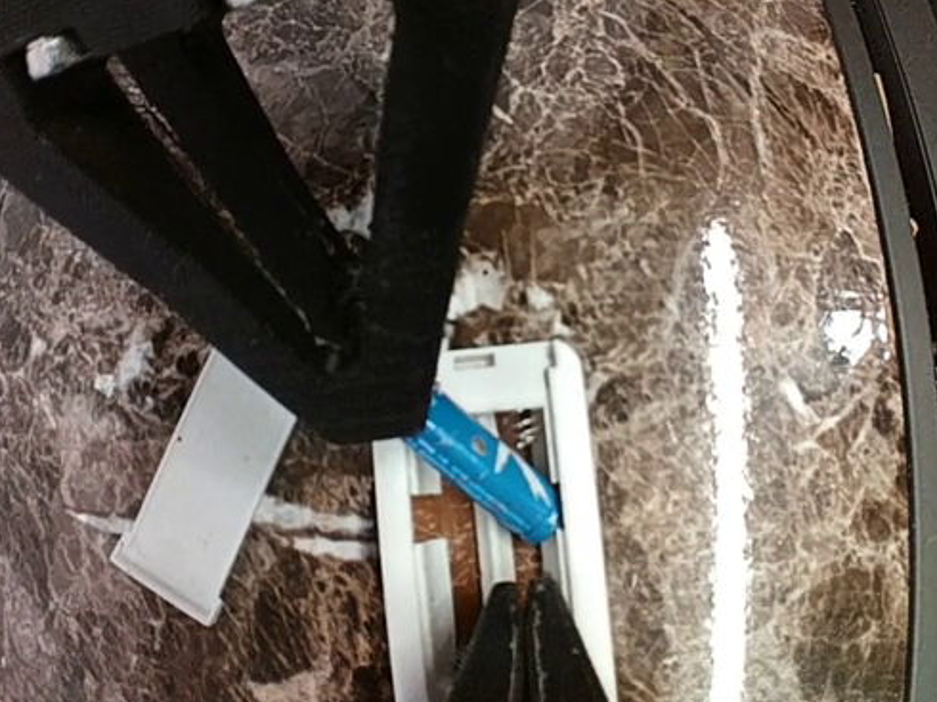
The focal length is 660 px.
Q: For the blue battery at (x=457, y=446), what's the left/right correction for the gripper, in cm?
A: Left 1.1 cm
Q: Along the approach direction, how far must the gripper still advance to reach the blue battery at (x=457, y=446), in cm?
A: Approximately 1.6 cm
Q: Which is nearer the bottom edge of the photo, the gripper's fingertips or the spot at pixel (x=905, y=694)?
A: The spot at pixel (x=905, y=694)
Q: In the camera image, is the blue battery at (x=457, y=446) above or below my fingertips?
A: Above
